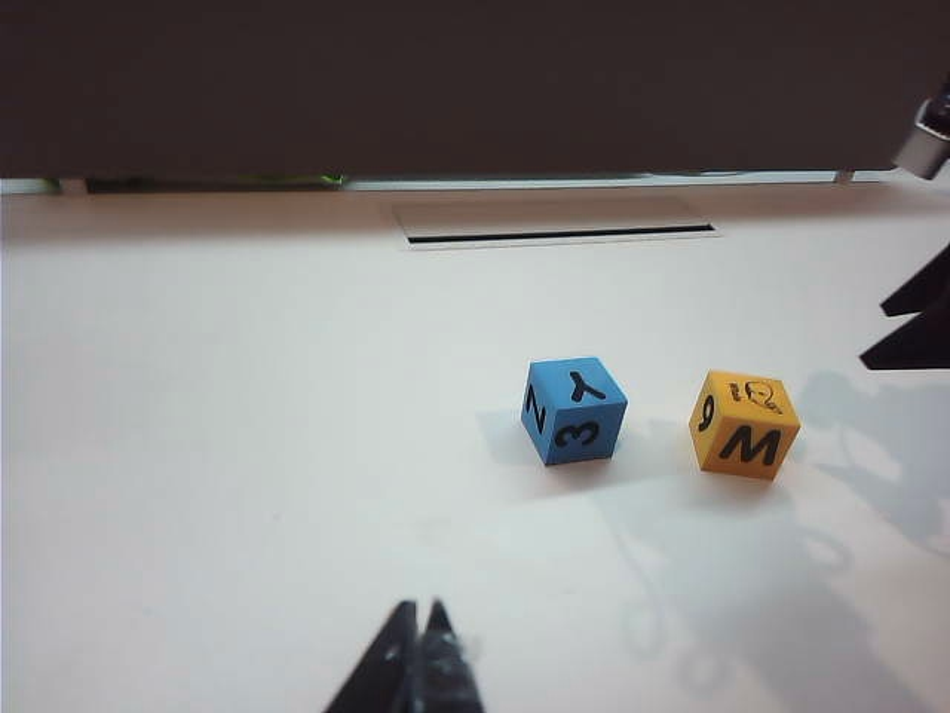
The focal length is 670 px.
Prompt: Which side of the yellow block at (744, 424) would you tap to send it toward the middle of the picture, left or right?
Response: right

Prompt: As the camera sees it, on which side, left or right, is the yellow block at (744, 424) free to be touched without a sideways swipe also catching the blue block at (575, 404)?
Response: right

